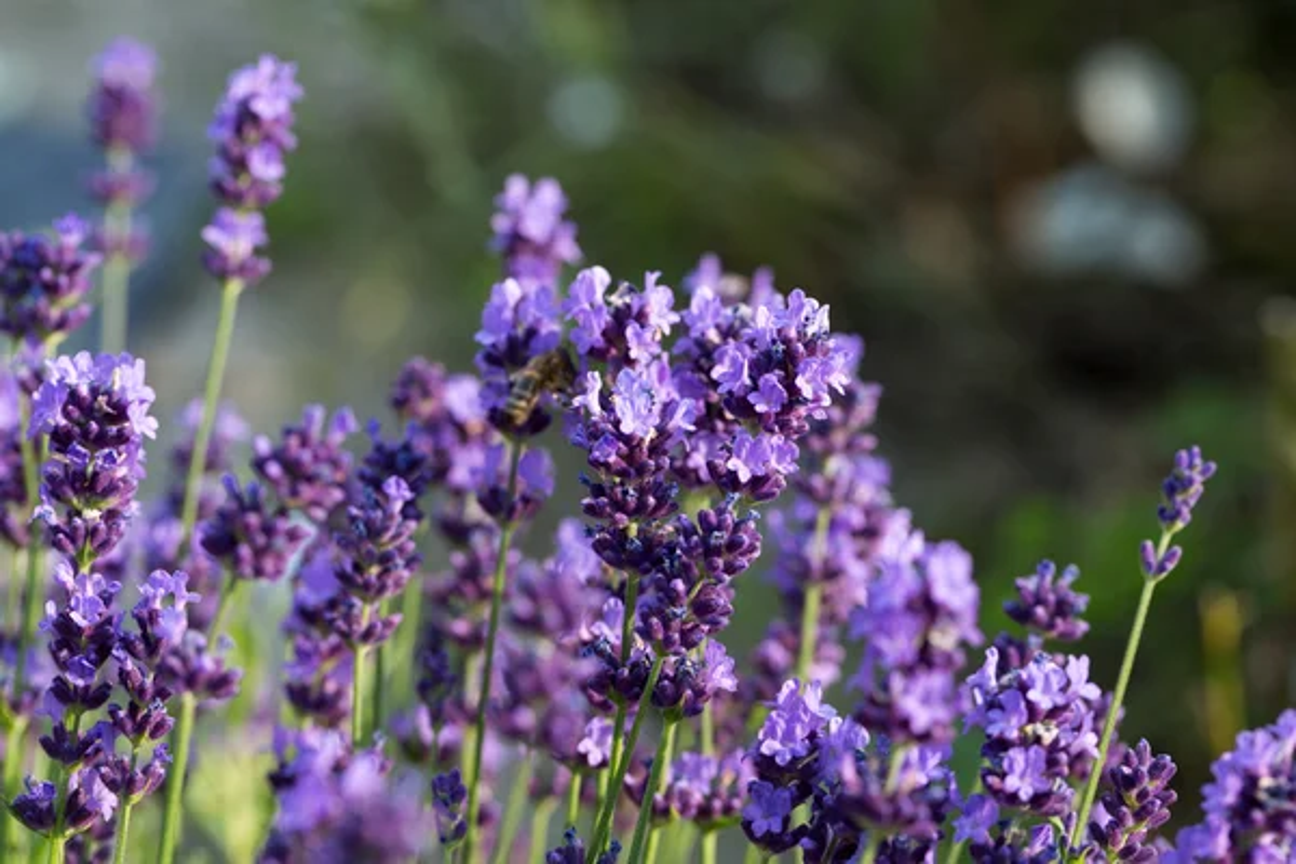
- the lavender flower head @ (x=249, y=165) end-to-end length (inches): 1.7
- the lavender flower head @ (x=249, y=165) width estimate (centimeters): 1.4
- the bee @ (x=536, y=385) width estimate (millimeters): 5
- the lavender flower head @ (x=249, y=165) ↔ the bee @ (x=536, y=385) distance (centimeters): 8.2
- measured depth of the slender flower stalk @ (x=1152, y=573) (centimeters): 38.8
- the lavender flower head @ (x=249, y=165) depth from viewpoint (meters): 0.463
